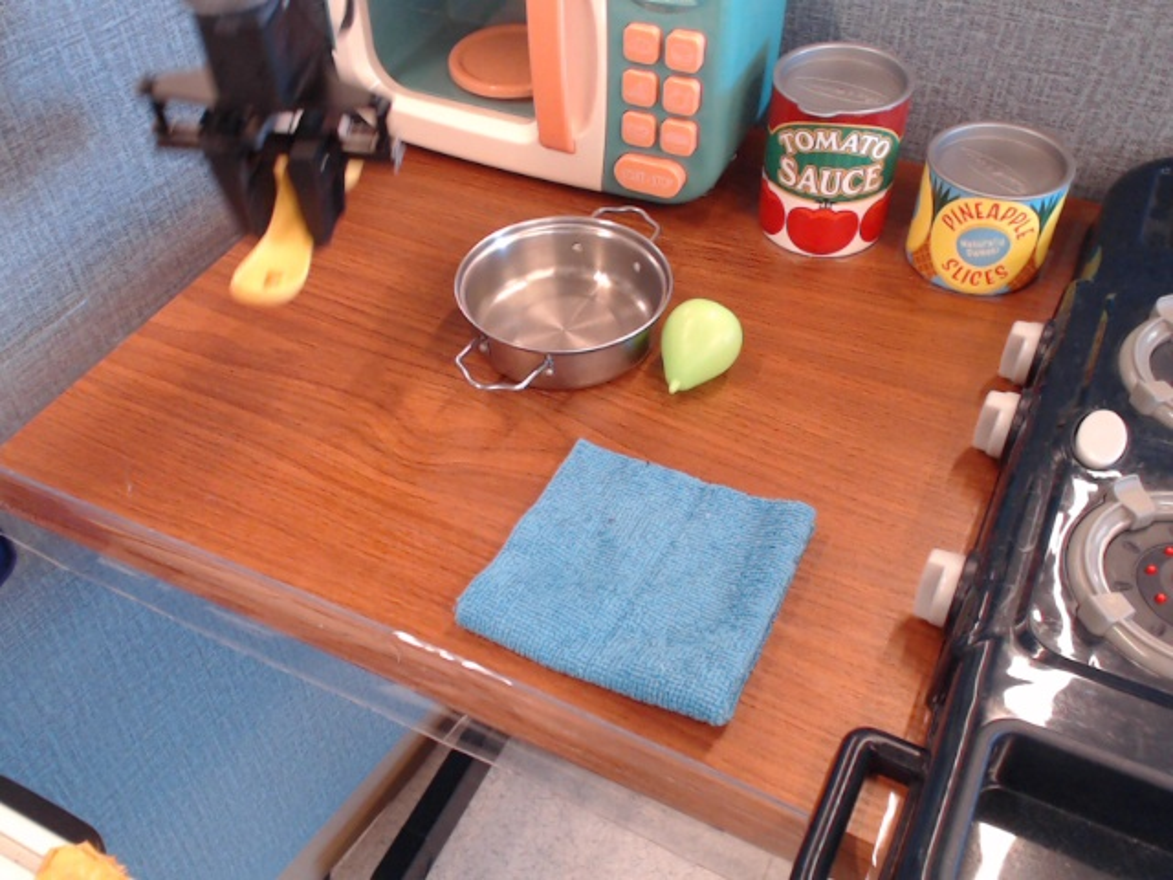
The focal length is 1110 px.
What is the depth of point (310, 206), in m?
0.45
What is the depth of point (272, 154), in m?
0.45
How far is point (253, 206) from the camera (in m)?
0.46
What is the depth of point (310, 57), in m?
0.44
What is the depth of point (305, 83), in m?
0.43
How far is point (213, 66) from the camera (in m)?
0.41
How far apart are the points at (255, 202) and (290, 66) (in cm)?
6.5
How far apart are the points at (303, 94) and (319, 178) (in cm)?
3.2
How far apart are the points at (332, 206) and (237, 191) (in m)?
0.04
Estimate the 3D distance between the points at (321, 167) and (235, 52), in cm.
5.2
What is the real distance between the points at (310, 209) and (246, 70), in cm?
6.2
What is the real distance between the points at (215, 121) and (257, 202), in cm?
3.7
